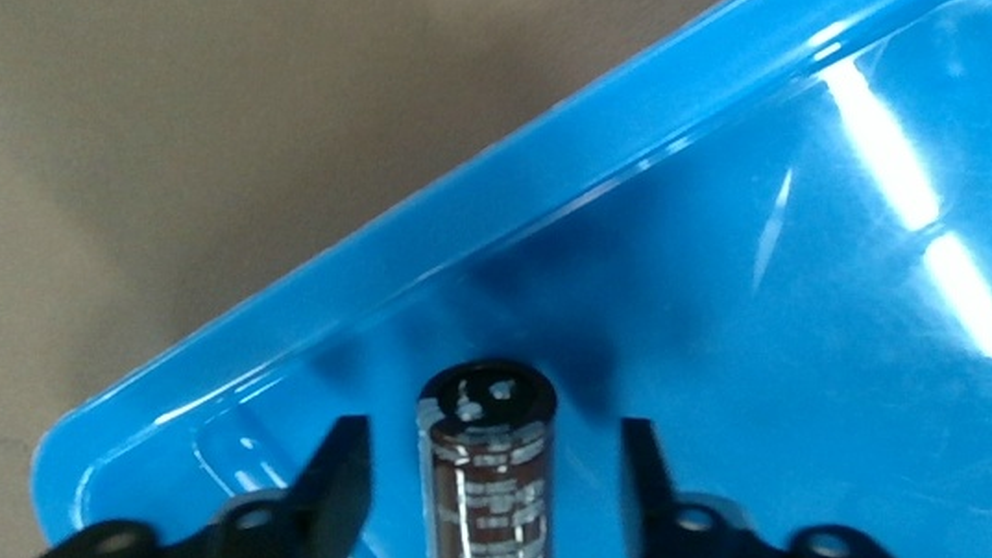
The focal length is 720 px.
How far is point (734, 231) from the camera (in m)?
0.15
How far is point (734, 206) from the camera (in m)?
0.14
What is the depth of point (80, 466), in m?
0.15
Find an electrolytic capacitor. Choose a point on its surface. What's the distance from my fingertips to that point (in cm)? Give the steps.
Where the fingertips would meet: pixel (493, 478), depth ≈ 16.4 cm
Electrolytic capacitor: pixel (488, 483), depth ≈ 14.4 cm
Forward = object depth - fingertip depth = 14.4 - 16.4 = -2.0 cm
Right of the fingertips ≈ 0.0 cm
Down from the fingertips ≈ -0.7 cm
Straight-line distance = √(forward² + right² + down²) = √((-2.0)² + 0.0² + (-0.7)²) = 2.1 cm
